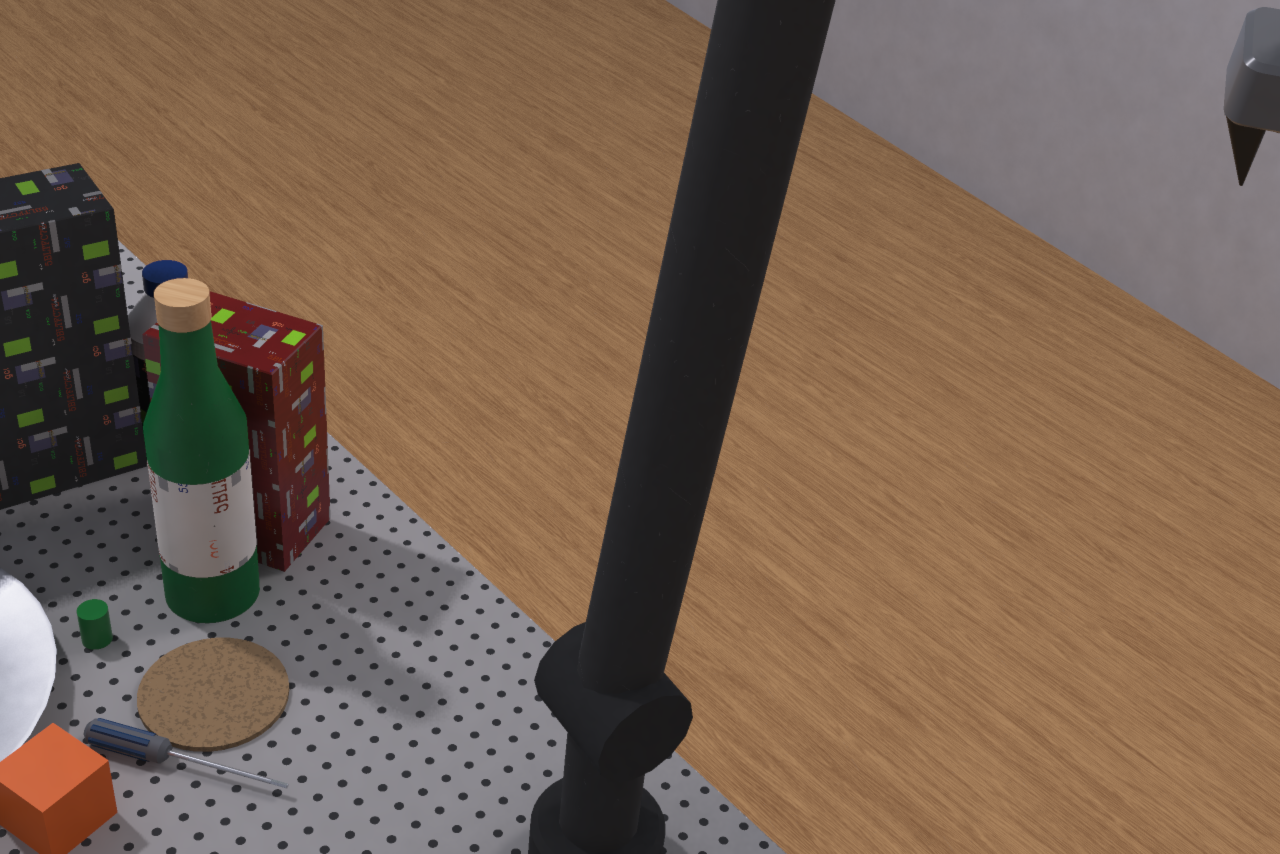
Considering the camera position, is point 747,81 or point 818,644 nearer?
point 747,81

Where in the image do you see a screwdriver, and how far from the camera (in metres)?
(149,747), 0.889 metres

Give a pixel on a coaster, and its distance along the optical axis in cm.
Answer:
(213, 694), 93.8 cm

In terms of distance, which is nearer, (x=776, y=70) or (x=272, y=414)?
(x=776, y=70)

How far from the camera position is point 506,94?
360.7cm

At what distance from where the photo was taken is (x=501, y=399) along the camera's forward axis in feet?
8.756

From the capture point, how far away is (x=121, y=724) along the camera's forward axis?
900mm

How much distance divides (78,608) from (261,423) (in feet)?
0.522

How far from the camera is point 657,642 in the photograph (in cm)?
74.8

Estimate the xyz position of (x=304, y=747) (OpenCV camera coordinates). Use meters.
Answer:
(-0.198, 0.190, 0.917)

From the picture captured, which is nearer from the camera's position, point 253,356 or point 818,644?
point 253,356

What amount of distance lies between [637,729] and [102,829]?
0.320 m

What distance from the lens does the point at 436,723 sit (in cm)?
94.1

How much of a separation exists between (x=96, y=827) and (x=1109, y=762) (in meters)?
1.609

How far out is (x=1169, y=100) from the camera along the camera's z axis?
2930 mm

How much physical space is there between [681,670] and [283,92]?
1920 mm

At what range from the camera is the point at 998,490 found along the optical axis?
2594mm

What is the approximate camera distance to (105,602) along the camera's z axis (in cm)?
96.0

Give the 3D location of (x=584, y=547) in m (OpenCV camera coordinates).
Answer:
(-0.085, 0.186, 2.388)
